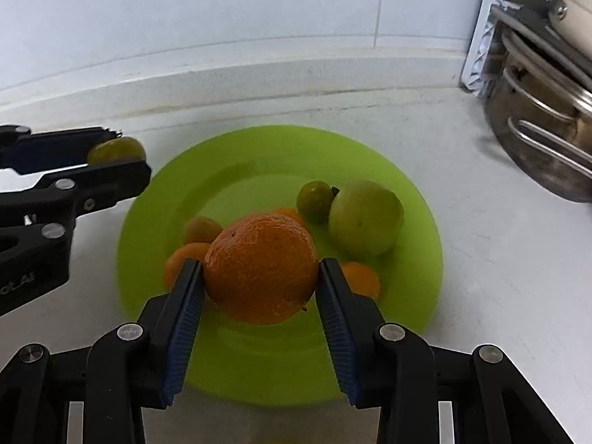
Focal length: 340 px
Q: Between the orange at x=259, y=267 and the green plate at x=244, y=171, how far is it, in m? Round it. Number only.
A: 0.18
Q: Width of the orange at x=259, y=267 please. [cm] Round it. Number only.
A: 4
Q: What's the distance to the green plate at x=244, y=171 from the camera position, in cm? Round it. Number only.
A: 28
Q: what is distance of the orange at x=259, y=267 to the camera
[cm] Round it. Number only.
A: 10
